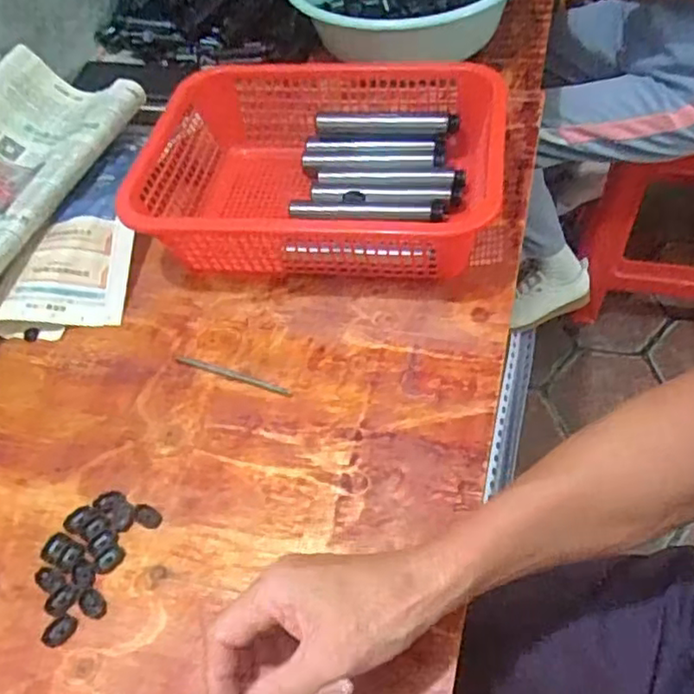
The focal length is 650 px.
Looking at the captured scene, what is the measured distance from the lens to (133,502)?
0.503 m

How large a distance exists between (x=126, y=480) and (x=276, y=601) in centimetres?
21.8

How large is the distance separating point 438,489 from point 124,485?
244 millimetres

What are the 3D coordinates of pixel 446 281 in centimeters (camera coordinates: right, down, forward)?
(9.4, -6.1, 59.8)

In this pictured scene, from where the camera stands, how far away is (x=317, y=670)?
0.324 metres

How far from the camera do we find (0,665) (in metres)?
0.446

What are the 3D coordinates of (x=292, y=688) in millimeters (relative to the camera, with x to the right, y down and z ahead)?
(-26, 169, 322)

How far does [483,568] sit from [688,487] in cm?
14.0

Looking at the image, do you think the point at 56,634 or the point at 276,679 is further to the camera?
the point at 56,634

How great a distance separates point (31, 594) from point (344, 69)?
0.548 metres

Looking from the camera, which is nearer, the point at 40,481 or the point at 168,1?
the point at 40,481

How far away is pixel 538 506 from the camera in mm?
378

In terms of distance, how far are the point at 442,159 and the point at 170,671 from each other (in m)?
0.529

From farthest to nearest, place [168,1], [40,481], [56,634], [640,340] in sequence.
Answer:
[640,340], [168,1], [40,481], [56,634]

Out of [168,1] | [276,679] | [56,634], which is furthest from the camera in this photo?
[168,1]

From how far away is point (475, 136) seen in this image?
0.685 m

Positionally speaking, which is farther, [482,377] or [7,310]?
[7,310]

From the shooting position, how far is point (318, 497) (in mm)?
489

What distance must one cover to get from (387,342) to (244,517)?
18.9 cm

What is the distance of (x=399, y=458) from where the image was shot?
0.497 metres

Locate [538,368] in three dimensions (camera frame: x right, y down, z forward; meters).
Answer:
(0.394, 0.045, 1.302)

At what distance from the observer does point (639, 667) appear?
0.466 metres

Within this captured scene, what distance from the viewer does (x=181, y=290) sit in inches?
25.12
